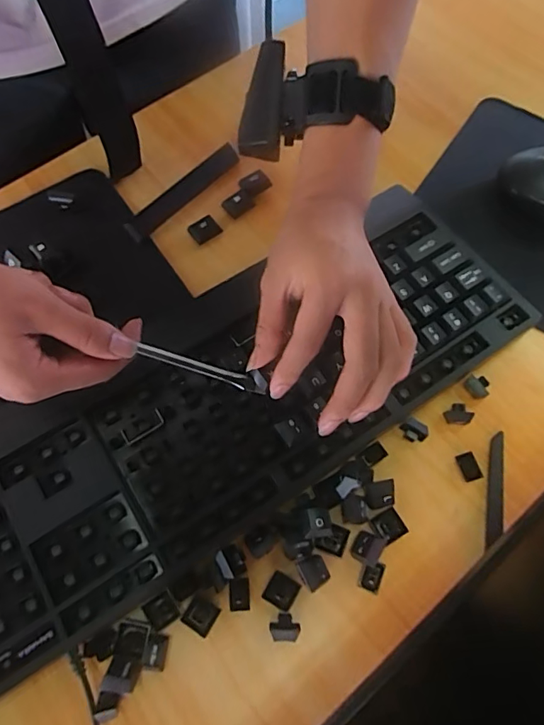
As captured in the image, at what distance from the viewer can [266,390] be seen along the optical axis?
31.6 centimetres

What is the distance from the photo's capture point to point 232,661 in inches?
10.96

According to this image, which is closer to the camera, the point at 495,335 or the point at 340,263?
the point at 340,263

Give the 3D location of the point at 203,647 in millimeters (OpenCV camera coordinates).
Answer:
(-40, 164, 280)

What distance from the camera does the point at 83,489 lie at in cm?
30.2

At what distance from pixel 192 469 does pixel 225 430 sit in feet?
0.107

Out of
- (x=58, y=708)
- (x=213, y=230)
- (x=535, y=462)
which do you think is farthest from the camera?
(x=213, y=230)

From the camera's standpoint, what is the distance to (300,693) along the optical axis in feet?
0.893

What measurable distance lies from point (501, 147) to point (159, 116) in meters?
0.295

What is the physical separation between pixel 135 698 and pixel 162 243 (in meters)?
0.303

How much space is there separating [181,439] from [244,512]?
0.063m

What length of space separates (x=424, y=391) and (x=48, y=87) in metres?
0.386

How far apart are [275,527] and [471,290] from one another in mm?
208

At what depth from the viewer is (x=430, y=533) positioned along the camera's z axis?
0.305 m

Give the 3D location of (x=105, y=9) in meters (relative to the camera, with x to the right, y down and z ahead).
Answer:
(-0.120, -0.255, 0.352)

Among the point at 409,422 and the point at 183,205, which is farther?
the point at 183,205

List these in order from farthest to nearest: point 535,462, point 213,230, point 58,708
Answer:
1. point 213,230
2. point 535,462
3. point 58,708

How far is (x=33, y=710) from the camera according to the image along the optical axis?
0.269m

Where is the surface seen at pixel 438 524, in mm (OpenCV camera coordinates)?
(105, 102, 307)

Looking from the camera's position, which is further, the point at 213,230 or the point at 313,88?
the point at 213,230

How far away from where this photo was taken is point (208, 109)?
0.442 meters

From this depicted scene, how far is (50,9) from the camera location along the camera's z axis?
1.020 feet

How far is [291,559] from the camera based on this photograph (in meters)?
0.299
